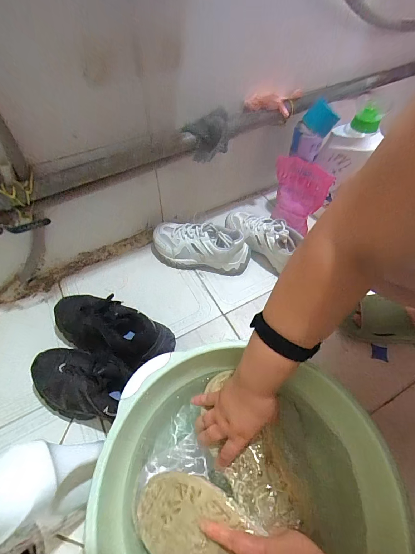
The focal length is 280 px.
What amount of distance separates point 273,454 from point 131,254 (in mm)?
537

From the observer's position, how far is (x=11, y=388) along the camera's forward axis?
557 millimetres

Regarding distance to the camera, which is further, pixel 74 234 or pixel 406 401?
pixel 74 234

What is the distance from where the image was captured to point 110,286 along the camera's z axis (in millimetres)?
669

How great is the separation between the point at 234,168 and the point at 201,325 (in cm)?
39.6

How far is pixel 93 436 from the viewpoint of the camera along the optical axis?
19.59 inches

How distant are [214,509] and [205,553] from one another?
4.5 centimetres

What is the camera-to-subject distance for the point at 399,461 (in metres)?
0.477

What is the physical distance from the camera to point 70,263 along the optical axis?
0.699 m

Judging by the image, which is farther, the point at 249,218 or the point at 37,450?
the point at 249,218

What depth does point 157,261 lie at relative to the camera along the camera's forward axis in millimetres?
712

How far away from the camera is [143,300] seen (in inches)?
25.38

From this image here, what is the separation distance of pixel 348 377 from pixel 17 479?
53.7 centimetres

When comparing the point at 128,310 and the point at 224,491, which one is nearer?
the point at 224,491

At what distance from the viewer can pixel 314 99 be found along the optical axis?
657 mm

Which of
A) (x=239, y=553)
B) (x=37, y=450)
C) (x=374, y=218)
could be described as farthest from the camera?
(x=239, y=553)

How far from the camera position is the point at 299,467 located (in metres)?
0.421

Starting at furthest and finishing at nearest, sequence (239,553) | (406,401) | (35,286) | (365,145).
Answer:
(35,286) > (365,145) > (406,401) > (239,553)

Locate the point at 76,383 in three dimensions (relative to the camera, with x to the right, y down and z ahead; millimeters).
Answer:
(-213, 172, 459)

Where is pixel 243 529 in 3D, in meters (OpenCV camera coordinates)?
(0.045, 0.319, 0.359)

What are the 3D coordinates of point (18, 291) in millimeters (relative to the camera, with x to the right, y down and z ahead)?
(-444, 33, 666)

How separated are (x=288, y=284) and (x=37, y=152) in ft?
1.470

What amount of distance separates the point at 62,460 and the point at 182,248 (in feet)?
1.500
